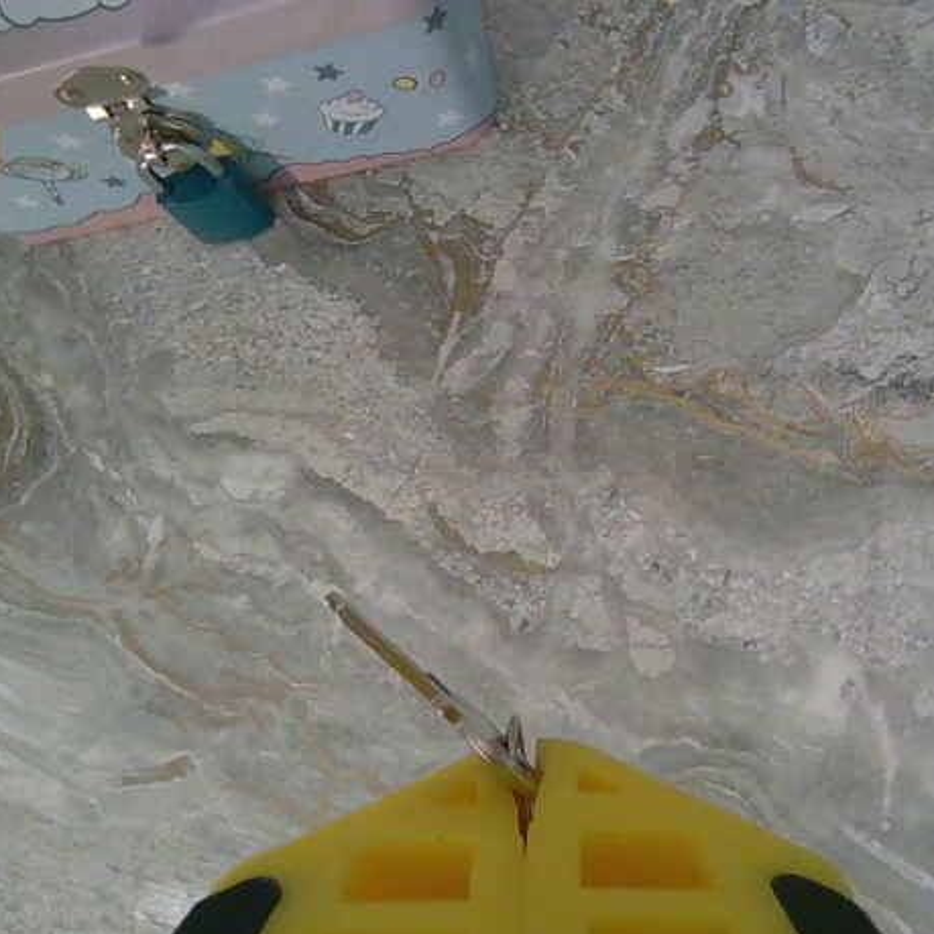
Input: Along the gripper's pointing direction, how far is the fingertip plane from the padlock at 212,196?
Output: 162 millimeters
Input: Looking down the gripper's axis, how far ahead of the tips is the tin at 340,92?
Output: 154 millimeters
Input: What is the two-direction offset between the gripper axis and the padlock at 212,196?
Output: 85 millimeters left and 50 millimeters up
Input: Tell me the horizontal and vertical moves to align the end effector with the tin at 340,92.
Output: 46 millimeters left and 75 millimeters up
